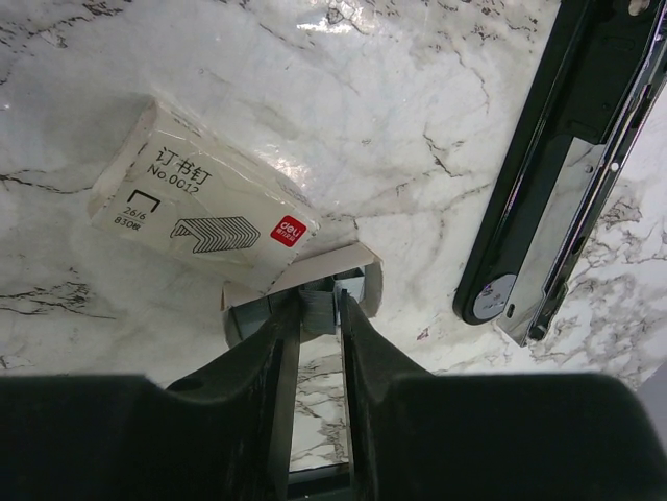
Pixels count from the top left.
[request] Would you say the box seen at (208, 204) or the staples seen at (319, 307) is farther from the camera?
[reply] the staples
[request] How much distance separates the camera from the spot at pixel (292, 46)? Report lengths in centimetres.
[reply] 10.8 centimetres
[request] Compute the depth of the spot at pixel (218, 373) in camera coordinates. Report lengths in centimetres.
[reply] 8.1 centimetres
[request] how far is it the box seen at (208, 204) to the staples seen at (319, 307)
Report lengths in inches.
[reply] 2.3 inches
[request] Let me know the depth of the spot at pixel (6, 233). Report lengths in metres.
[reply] 0.103 metres
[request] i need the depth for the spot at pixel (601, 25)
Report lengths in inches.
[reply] 5.2 inches
